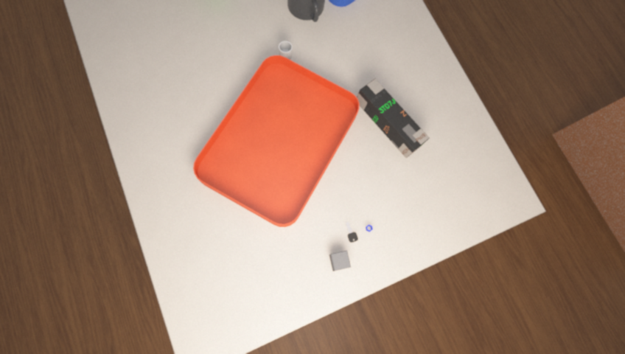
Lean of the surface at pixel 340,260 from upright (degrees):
90
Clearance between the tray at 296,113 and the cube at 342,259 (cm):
9.3
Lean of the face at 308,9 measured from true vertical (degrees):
0
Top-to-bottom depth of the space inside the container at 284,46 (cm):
2.7
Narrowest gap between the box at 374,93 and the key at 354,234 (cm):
19.1
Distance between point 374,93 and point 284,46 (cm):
23.2
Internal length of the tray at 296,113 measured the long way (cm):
32.1
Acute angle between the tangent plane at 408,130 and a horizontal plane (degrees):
0
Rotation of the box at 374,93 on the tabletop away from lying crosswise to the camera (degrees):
51
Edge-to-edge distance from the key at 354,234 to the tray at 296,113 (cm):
8.9
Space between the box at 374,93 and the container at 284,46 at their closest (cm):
17.6
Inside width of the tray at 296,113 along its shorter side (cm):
23.0
